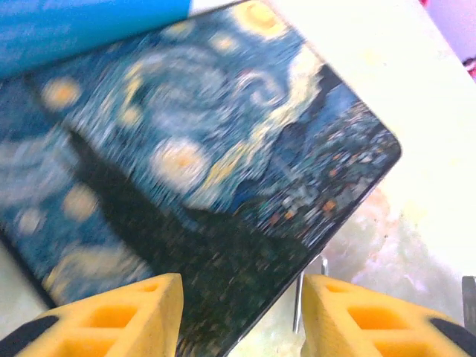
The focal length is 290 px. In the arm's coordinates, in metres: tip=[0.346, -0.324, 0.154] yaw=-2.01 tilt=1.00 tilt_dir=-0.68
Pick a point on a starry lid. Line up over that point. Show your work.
Starry lid: at (186, 149)
Where the gripper would land: (202, 285)
Error right in the picture ≈ -0.014 m
Error up in the picture ≈ 0.073 m
Picture right, in the arm's axes = (cos(yaw), sin(yaw)) = (cos(-2.01), sin(-2.01)) = (-0.425, -0.905)
Picture up, in the arm's axes = (-sin(yaw), cos(yaw)) = (0.905, -0.425)
Move = error right × picture right + error up × picture up = -0.014 × (-0.425, -0.905) + 0.073 × (0.905, -0.425) = (0.072, -0.018) m
Goal = tip + move = (0.346, -0.324) + (0.072, -0.018) = (0.418, -0.342) m
Length of the move = √(0.072² + (-0.018)²) = 0.074 m
Lined up already (within 0.02 m)? 0.074 ≥ 0.02, so no
